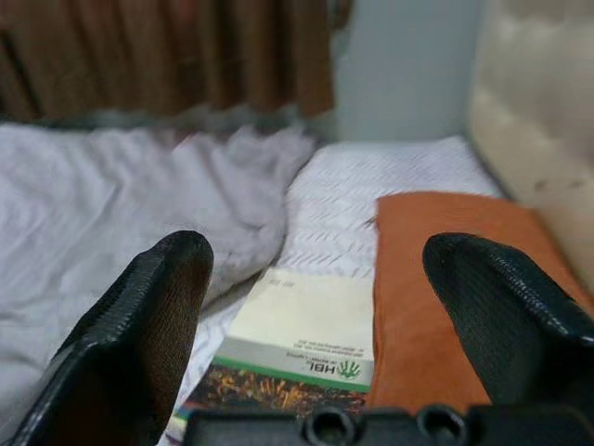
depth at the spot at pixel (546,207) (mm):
541
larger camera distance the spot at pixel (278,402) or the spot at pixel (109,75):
spot at pixel (109,75)
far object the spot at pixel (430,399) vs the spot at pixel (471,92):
spot at pixel (471,92)
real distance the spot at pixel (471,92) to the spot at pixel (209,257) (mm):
1036
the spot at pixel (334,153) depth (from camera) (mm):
1017
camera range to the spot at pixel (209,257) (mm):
106
